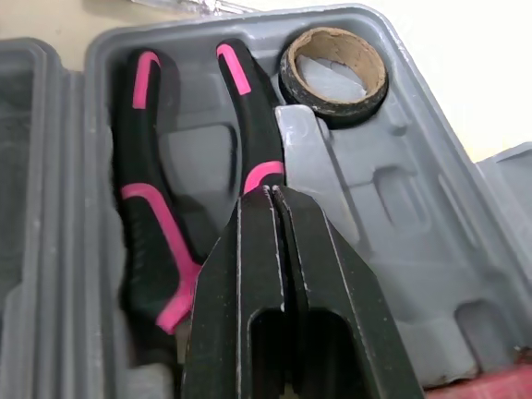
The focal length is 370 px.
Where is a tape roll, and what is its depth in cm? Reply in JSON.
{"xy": [338, 45], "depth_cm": 13.9}
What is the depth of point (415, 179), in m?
0.119
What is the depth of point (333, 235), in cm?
7.0
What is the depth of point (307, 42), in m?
0.137
